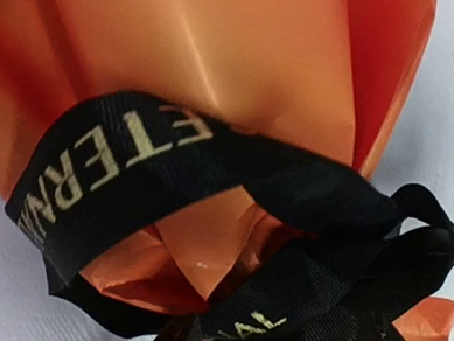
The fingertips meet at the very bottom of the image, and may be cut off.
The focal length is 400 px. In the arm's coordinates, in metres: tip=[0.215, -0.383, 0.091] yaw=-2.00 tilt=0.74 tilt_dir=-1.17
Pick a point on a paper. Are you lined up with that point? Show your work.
Paper: pixel (212, 8)
Going straight down, the gripper lands at: (257, 311)
Offset right in the picture ≈ -0.021 m
Offset up in the picture ≈ 0.079 m
Picture right, in the arm's axes = (cos(yaw), sin(yaw)) = (cos(-2.00), sin(-2.00)) = (-0.416, -0.909)
Picture up, in the arm's axes = (-sin(yaw), cos(yaw)) = (0.909, -0.416)
Move = offset right × picture right + offset up × picture up = -0.021 × (-0.416, -0.909) + 0.079 × (0.909, -0.416) = (0.081, -0.014) m
New position = tip + move = (0.215, -0.383) + (0.081, -0.014) = (0.296, -0.397) m
Distance to move = √(0.081² + (-0.014)²) = 0.082 m
Lined up (within 0.02 m)? 0.082 ≥ 0.02, so no
